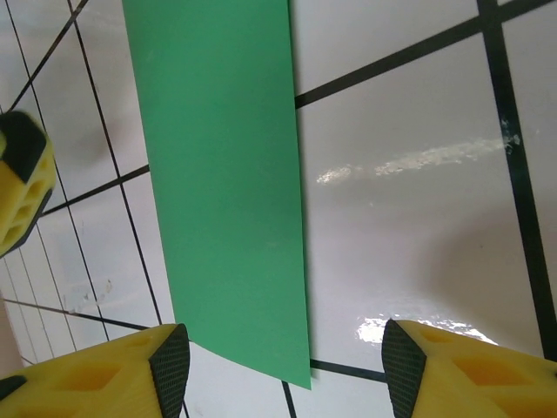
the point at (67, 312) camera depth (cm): 34
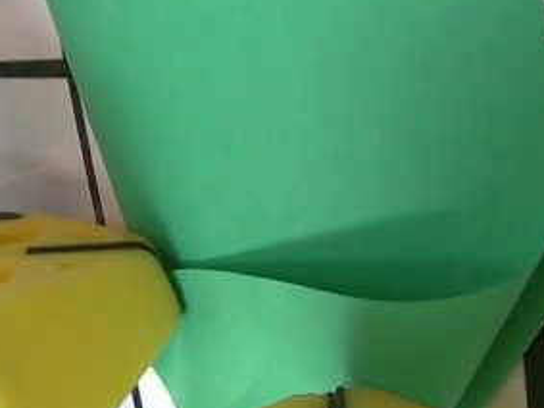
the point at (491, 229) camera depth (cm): 8
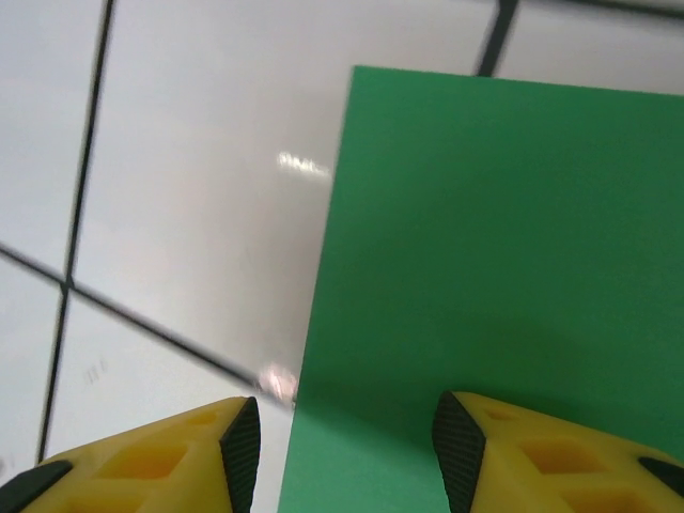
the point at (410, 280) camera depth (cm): 9
